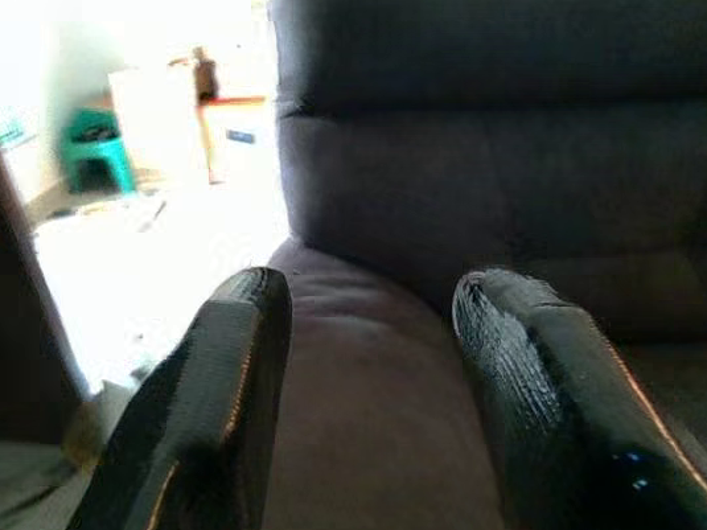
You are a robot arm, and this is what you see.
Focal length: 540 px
- Quick check: how far is the surface at (342, 263) from the surface at (403, 438)? Tell me briefly.
- About 28.8 cm, straight-line.
- Please tell me the depth of the surface at (379, 491) as seen from the camera. Tell me briefly.
- About 39.2 cm from the camera.
- Which of these is closer to the viewer: the surface at (403, 438) or the surface at (342, 263)? Tell me briefly.
- The surface at (403, 438) is the nearer one.
